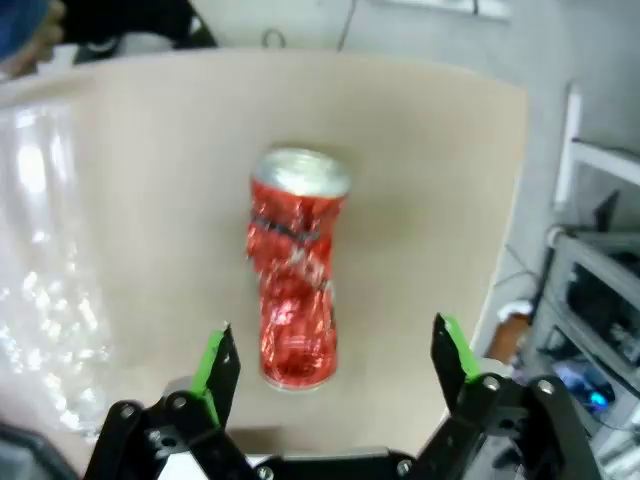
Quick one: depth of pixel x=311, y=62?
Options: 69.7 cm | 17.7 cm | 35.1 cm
17.7 cm
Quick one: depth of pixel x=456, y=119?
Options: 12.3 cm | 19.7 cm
19.7 cm
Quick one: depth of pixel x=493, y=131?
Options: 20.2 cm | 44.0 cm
20.2 cm
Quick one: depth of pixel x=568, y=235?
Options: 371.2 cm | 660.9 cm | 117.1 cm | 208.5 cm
117.1 cm
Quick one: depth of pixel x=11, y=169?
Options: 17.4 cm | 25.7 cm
17.4 cm
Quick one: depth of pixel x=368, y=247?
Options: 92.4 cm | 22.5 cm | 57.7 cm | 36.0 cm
22.5 cm
